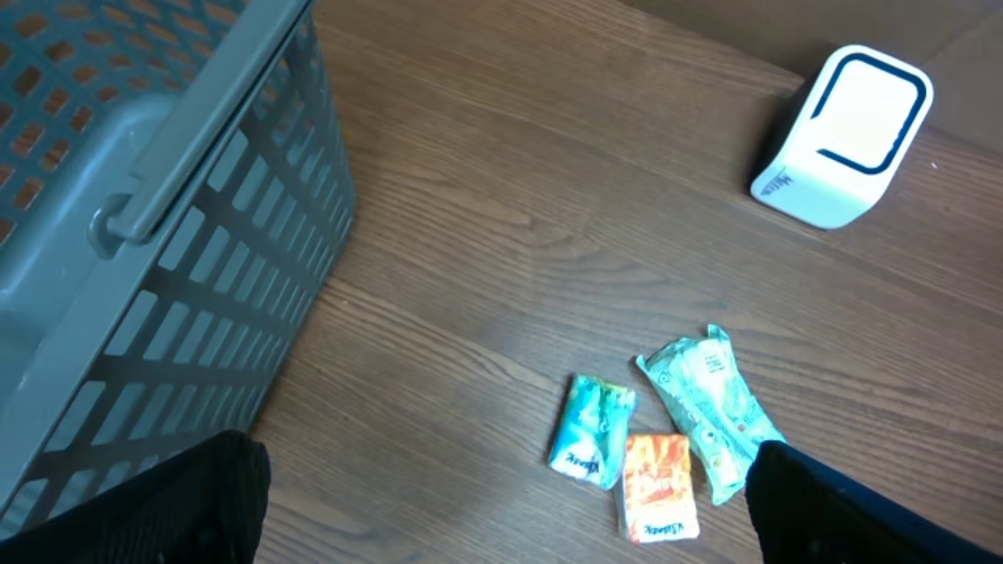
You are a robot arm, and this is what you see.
Input: Turn the image upside down: which of the pale green printed packet near (691, 370) or the white barcode scanner would now appear lower?
Output: the white barcode scanner
Input: If the photo is cropped starting at the upper edge, would the orange pack be removed before the white barcode scanner?
Output: no
Input: Of the left or right border of the picture, which does the white barcode scanner sit away from?
Output: left
Input: Tap the white barcode scanner on its side nearest the orange pack. Does it scoot left or right as the camera sees it?
Output: right
Input: Which way should the camera pan to bring the pale green printed packet near (691, 370) to the centre of the view, left or right?
Output: right
Input: Would a gripper starting at the left edge of the image have more or less risk of hitting the orange pack than one at the right edge?
Output: less
